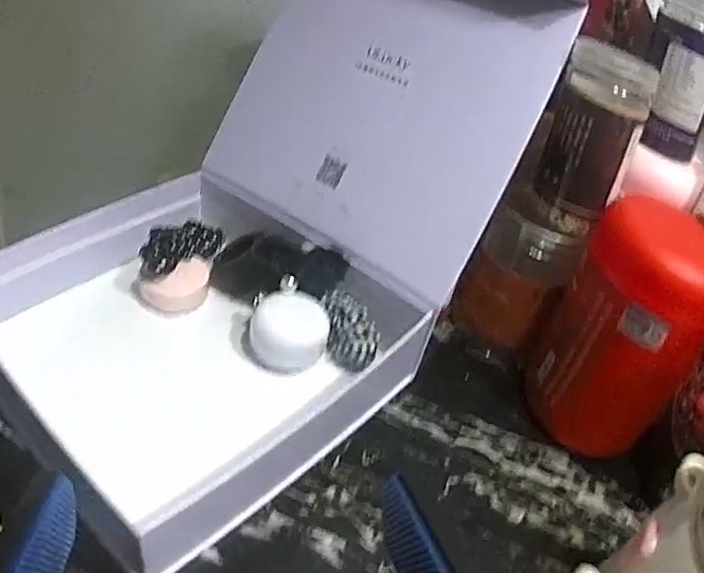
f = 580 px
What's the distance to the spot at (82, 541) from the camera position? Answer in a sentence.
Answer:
Along the camera's viewing axis, the spot at (82, 541) is 25.7 cm out.
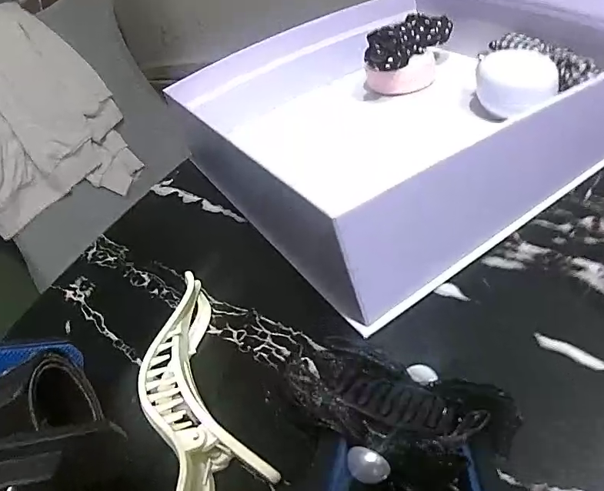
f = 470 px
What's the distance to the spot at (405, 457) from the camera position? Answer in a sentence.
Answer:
Along the camera's viewing axis, the spot at (405, 457) is 10.4 cm out.
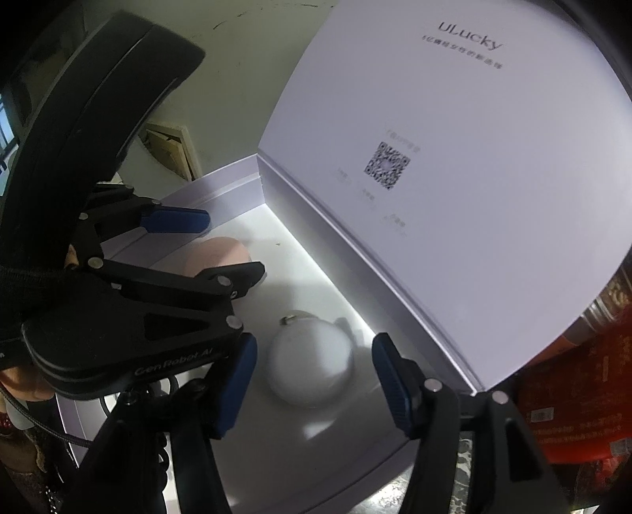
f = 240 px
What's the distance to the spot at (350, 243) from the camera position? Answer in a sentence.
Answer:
Along the camera's viewing axis, the spot at (350, 243) is 13.1 cm out.
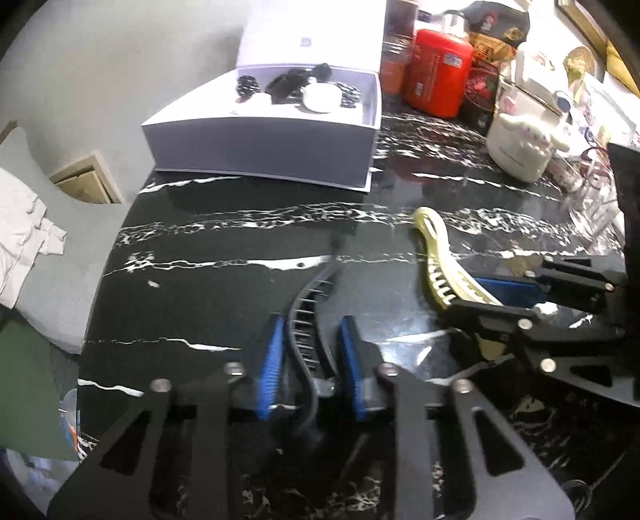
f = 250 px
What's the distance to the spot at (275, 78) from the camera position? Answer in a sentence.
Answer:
Along the camera's viewing axis, the spot at (275, 78) is 31.0 cm out.
